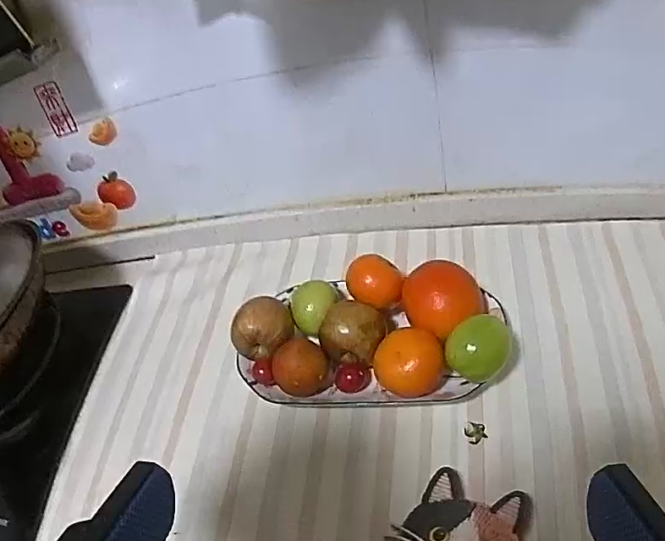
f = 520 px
Any idea how far the surface at (661, 352) is from the surface at (133, 432)?
Looks like 55.9 centimeters.
Please report the distance between the lens and the surface at (199, 25).
50.4 centimeters from the camera.
Which has the larger distance to the camera, the surface at (661, 352) or the surface at (133, 432)?
the surface at (133, 432)
Tell me the distance from the viewpoint to the surface at (166, 65).
Around 54.0 centimeters.
Hey, which is nearer the camera, the surface at (243, 471) or the surface at (574, 493)?
The surface at (574, 493), I think.
Tell me the distance from the camera to the surface at (343, 529).
Roughly 39.9 centimeters from the viewpoint.
